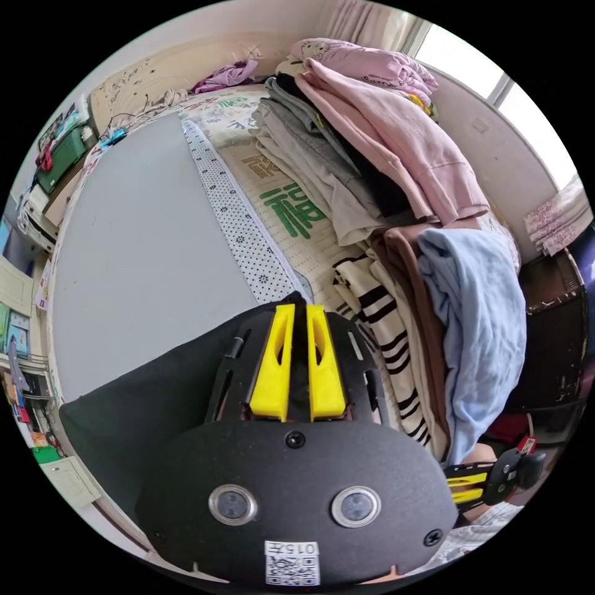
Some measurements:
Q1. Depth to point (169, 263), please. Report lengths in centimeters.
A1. 18.7

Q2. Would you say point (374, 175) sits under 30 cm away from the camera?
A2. yes

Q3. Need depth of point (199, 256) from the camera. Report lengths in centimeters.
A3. 19.5

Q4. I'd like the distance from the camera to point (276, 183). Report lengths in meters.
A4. 0.250

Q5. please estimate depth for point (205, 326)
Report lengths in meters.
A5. 0.174

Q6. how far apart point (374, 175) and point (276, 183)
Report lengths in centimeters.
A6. 15.9

